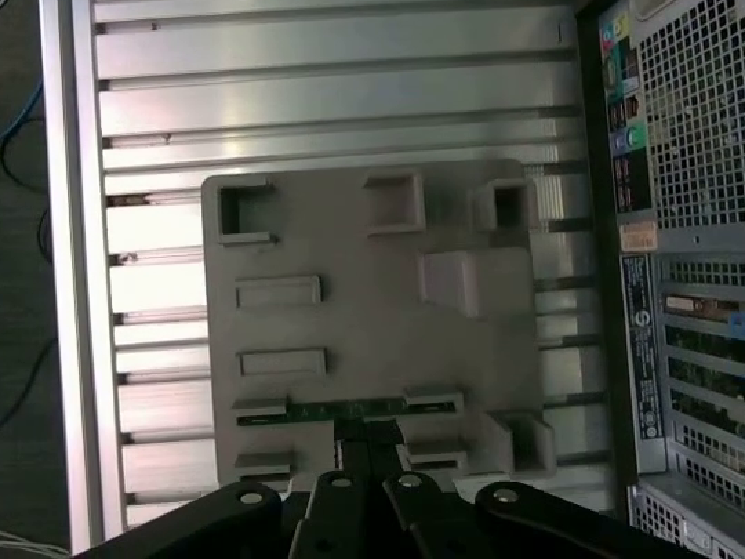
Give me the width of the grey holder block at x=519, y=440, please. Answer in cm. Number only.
4.2
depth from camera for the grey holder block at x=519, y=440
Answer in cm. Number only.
34.5
